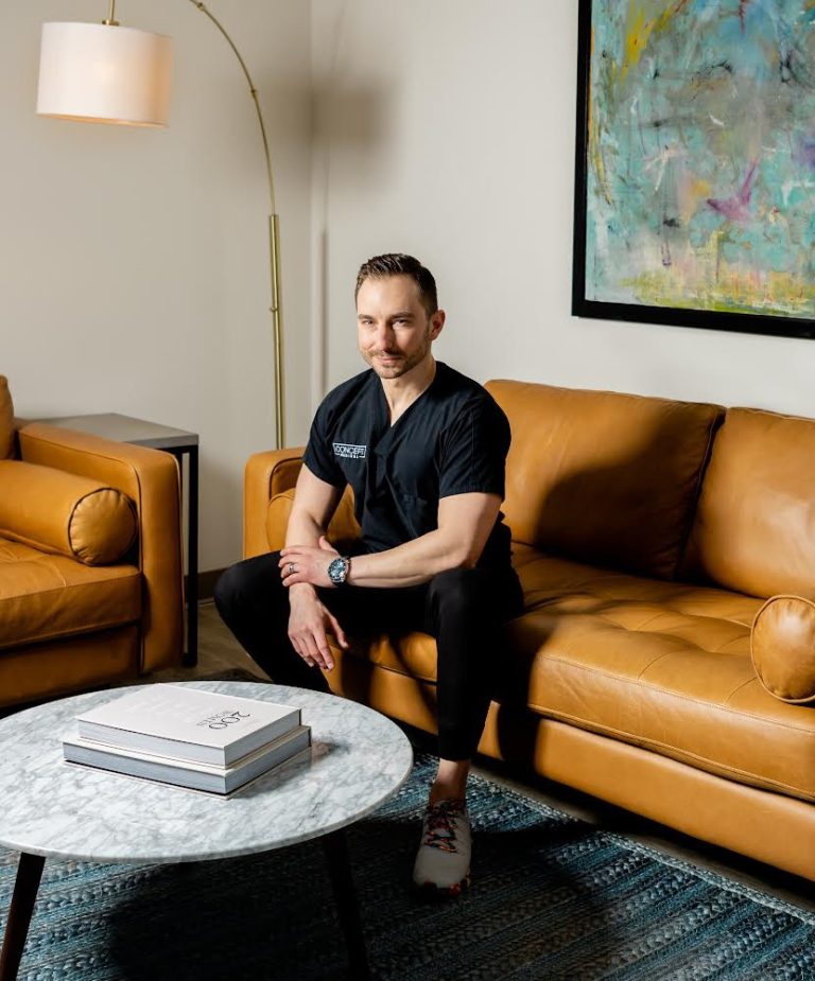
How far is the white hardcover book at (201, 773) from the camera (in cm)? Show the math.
Edges: (65, 760), (310, 747)
Real size ≈ 34.8 cm
Size in the image = √((310 − 65)² + (760 − 747)²) = 245 px
Focal length ≈ 1240 px
Distance = focal length × real size / size in the image = 1240 × 34.8 / 245 = 176.1 cm
